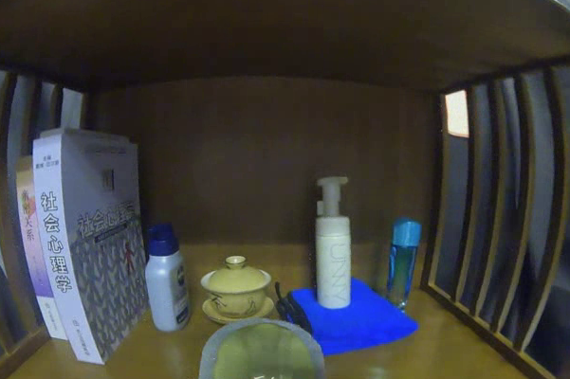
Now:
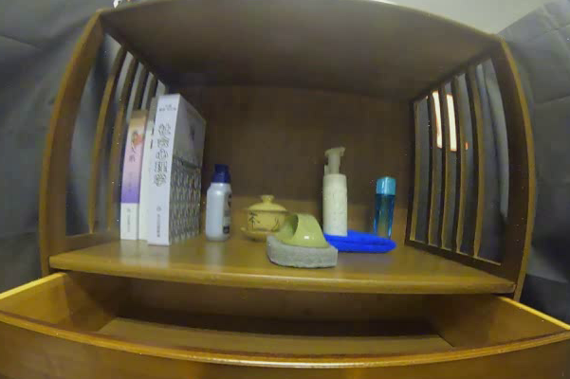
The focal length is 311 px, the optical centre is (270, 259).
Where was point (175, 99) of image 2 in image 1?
[57, 145]
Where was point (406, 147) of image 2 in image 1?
[429, 159]
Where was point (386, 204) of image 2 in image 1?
[406, 256]
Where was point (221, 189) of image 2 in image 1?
[165, 264]
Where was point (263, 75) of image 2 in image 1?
[215, 63]
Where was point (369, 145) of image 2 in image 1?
[378, 158]
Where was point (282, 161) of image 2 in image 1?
[256, 191]
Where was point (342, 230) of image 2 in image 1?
[344, 298]
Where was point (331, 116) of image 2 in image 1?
[323, 117]
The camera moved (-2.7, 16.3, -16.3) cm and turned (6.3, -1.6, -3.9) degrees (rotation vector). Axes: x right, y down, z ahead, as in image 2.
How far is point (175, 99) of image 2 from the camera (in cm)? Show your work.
In image 1: (57, 145)
Lens distortion: too large to triangulate
Depth ≈ 37.3 cm
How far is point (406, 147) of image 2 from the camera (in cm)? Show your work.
In image 1: (429, 159)
Lens distortion: too large to triangulate
Depth ≈ 58.4 cm
